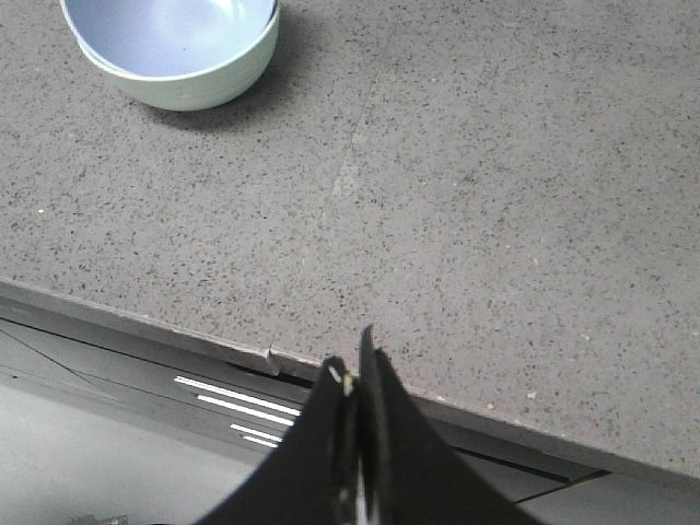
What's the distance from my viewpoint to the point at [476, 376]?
27.7 centimeters
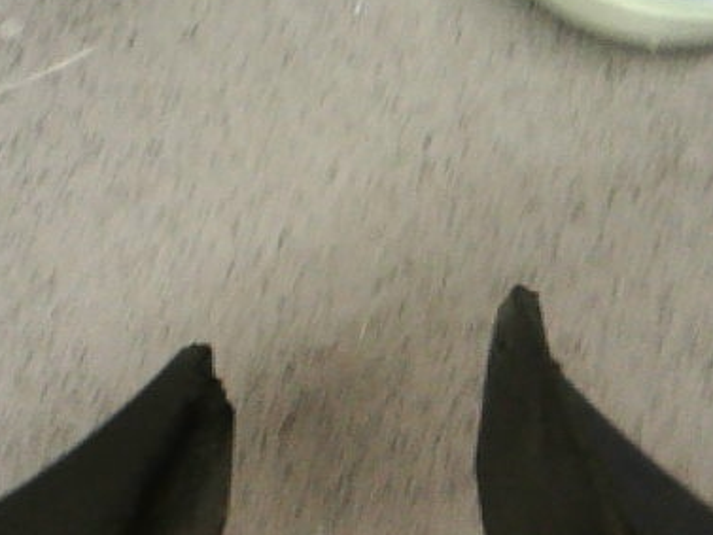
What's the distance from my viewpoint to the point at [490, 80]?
31.0 centimeters
